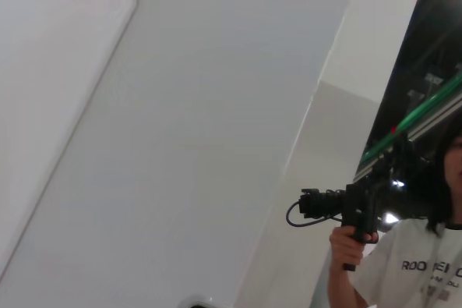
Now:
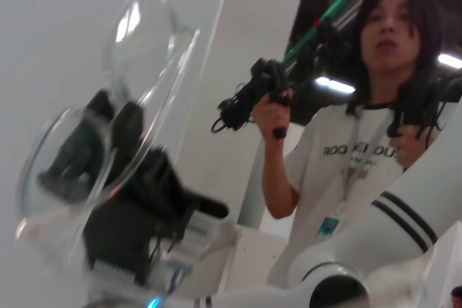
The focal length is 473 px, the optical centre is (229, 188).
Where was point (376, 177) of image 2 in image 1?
[458, 300]
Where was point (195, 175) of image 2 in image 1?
[266, 270]
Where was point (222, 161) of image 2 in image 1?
[295, 258]
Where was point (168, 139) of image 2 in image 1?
[249, 240]
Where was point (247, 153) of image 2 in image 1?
[321, 253]
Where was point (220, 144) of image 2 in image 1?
[295, 242]
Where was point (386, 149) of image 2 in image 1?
out of view
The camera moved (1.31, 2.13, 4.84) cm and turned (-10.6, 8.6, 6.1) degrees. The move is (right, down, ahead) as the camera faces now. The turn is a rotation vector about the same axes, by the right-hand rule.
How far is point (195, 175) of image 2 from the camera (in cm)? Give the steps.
Match in image 1: (266, 270)
Lens distortion: small
Without the rotation = (266, 270) rotated by (10.6, -8.6, -6.1) degrees = (199, 181)
Shift in y = 181 - 175 = 6 px, too small to triangulate
Depth by eye ≈ 190.0 cm
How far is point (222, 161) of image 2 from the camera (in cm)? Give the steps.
Match in image 1: (295, 258)
Lens distortion: small
Without the rotation = (295, 258) rotated by (10.6, -8.6, -6.1) degrees = (226, 166)
Shift in y = 166 - 161 = 5 px, too small to triangulate
Depth by eye ≈ 191.5 cm
